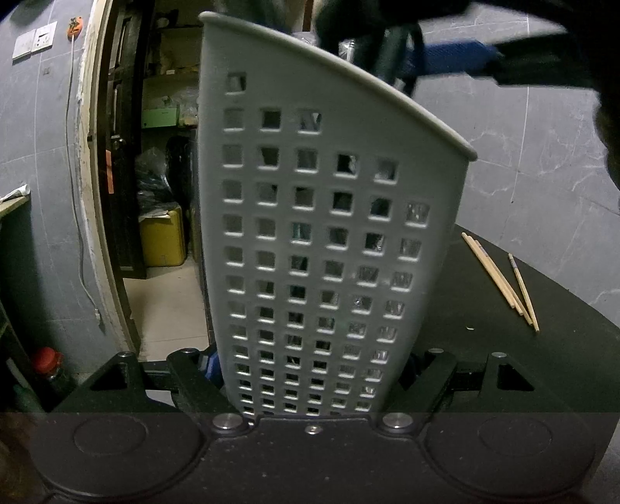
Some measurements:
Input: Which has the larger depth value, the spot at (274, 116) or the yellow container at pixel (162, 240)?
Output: The yellow container at pixel (162, 240)
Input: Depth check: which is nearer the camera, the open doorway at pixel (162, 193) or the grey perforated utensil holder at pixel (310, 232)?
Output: The grey perforated utensil holder
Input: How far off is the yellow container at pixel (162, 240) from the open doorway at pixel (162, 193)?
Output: Roughly 28.9 centimetres
